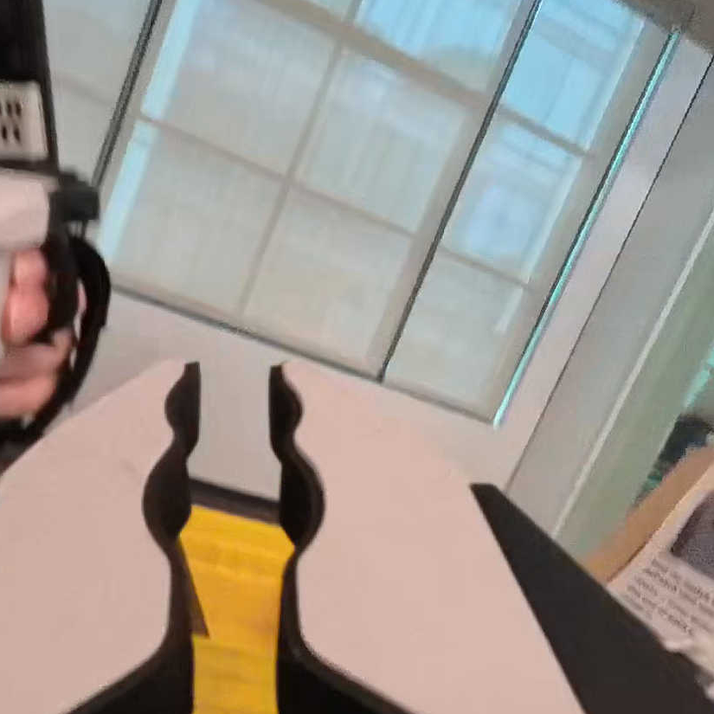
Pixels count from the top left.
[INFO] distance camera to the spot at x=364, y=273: 3.35 m
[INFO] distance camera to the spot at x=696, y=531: 0.49 m
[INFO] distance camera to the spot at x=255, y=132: 3.02 m
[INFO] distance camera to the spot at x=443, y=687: 0.07 m
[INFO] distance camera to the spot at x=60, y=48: 2.64 m
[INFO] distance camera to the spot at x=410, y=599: 0.08 m
